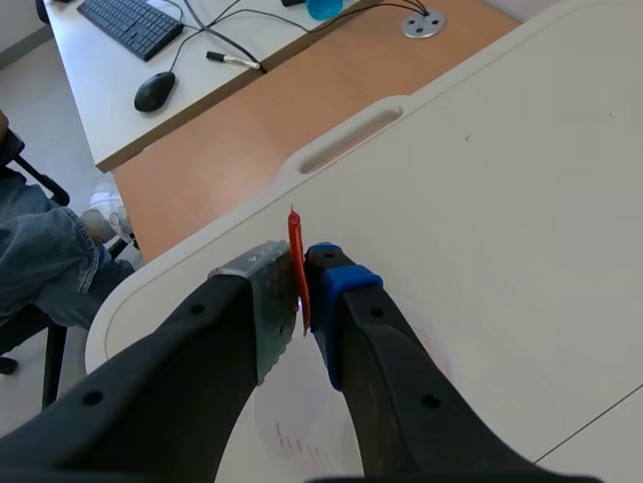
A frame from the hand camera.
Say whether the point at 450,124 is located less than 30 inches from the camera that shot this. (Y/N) Y
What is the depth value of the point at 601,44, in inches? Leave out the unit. 13.9
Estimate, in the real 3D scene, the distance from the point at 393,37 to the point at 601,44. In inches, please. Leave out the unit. 19.0
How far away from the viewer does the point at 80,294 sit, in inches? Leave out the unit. 38.3
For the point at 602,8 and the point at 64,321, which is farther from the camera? point at 64,321
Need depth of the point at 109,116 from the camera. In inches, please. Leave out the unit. 35.1
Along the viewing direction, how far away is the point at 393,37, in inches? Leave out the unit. 30.7
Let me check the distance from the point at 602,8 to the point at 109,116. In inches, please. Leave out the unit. 33.0
